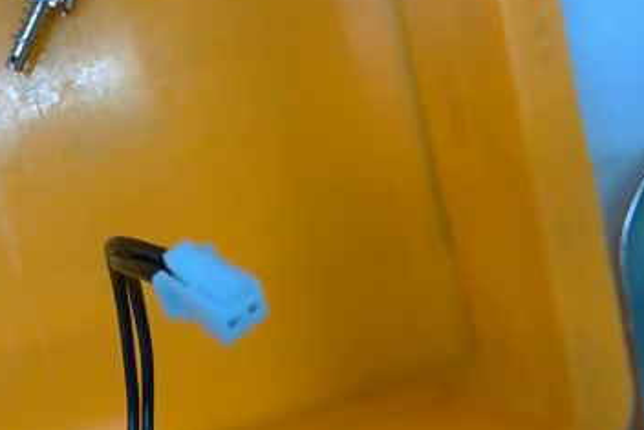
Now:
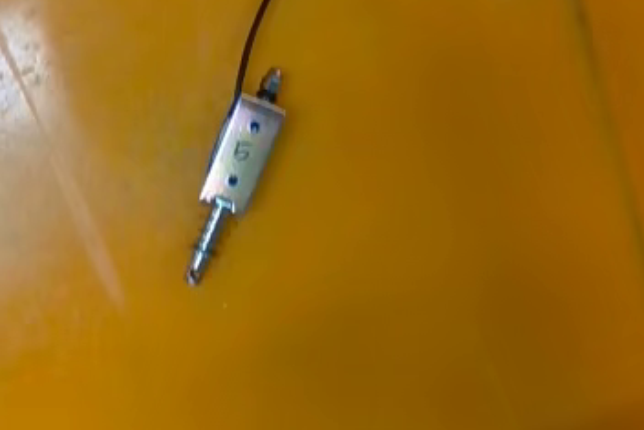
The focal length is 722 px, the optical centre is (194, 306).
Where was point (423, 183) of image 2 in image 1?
[222, 9]
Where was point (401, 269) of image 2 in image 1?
[199, 85]
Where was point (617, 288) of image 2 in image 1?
[389, 126]
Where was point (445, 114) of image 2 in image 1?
out of view
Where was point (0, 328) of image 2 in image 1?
out of view
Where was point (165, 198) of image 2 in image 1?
out of view
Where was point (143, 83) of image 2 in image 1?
out of view
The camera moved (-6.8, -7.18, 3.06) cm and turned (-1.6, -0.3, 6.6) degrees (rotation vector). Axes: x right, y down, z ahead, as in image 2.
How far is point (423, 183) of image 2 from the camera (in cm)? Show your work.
Same point in image 1: (222, 9)
Lens distortion: small
With the camera's turn undone = (222, 9) rotated by (1.6, 0.3, -6.6) degrees = (190, -16)
Shift in x = 190 - 423 = -233 px
Pixels from centre = 190 - 194 = -4 px
Depth = (focal length * move right - pixels from centre * move ahead) / shift = (722 * (-6.8) - (-4) * 3.06) / (-233) = (-4909.6 - (-12.24)) / (-233) = -4897.36 / (-233) = 21.0 cm
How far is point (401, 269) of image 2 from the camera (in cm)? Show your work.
Same point in image 1: (199, 85)
Lens distortion: small
With the camera's turn undone = (199, 85) rotated by (1.6, 0.3, -6.6) degrees = (176, 63)
Shift in x = 176 - 401 = -225 px
Pixels from centre = 176 - 194 = -18 px
Depth = (focal length * move right - pixels from centre * move ahead) / shift = (722 * (-6.8) - (-18) * 3.06) / (-225) = (-4909.6 - (-55.08)) / (-225) = -4854.52 / (-225) = 21.6 cm
